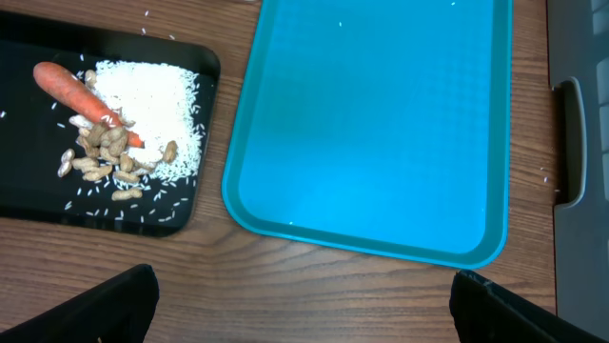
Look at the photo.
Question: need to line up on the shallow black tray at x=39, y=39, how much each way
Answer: left: 0.270 metres, then up: 0.056 metres

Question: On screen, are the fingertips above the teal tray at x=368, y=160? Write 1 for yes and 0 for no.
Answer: 0

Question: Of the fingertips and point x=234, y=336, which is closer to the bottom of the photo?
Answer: point x=234, y=336

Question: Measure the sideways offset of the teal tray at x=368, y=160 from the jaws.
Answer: right: 0.069 metres

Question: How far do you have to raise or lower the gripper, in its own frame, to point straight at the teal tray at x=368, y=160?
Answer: down: 0.065 metres

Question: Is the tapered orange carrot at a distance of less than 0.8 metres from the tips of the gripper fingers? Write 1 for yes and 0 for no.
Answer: 1

